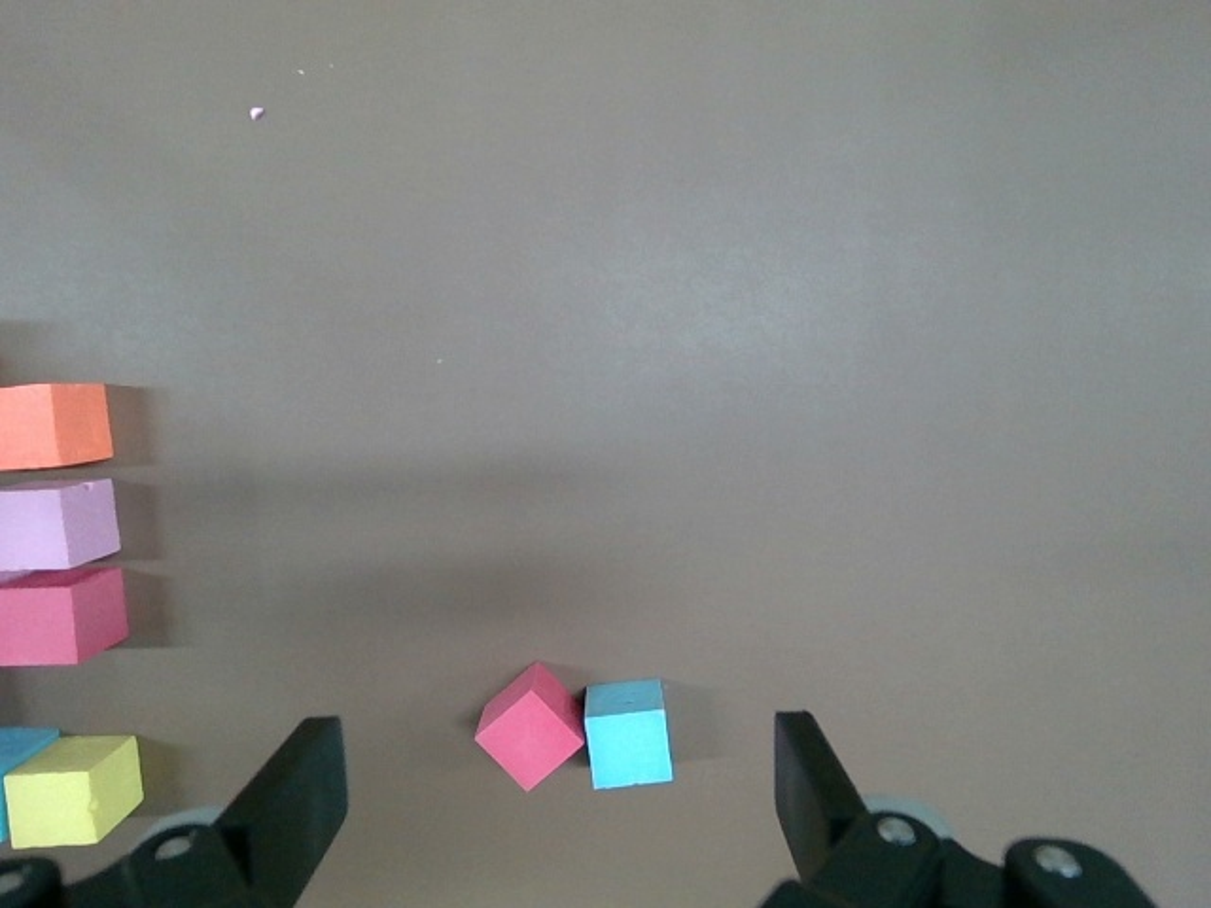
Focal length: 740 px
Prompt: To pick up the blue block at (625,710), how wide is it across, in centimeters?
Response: 6.0 centimeters

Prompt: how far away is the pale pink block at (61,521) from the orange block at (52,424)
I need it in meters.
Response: 0.070 meters

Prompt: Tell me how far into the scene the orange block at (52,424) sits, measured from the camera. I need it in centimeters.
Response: 51.2 centimeters

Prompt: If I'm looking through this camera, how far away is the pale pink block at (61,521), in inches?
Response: 20.6 inches

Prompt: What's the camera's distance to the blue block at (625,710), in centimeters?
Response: 56.2 centimeters

